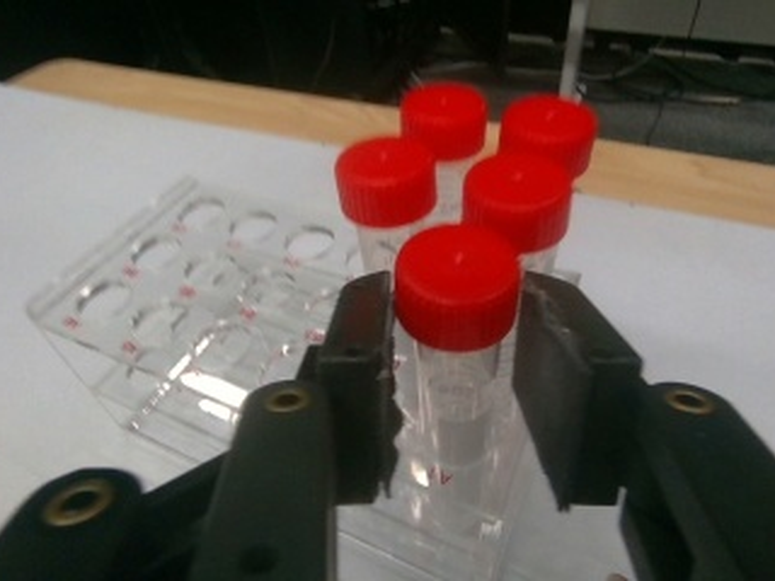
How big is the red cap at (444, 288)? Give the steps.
Physical size ≈ 1.8 cm
Opposite edges: (395, 288), (519, 288)
Apparent size = 519 − 395 = 124 px
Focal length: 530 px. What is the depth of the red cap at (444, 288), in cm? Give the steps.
Distance from the camera = focal length × physical size ÷ apparent size = 530 × 1.8 ÷ 124 = 7.7 cm
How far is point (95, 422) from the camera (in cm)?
21.8
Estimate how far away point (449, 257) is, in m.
0.078
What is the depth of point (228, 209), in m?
0.197
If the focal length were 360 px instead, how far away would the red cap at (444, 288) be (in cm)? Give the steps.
Distance from the camera = focal length × physical size ÷ apparent size = 360 × 1.8 ÷ 124 = 5.2 cm
